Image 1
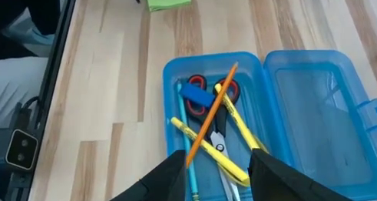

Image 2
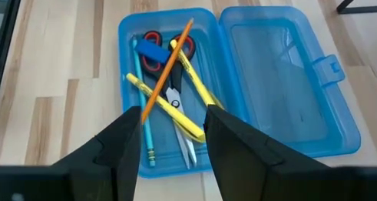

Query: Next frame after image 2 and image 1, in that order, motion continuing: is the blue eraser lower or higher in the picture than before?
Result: lower
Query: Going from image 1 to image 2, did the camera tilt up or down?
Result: down
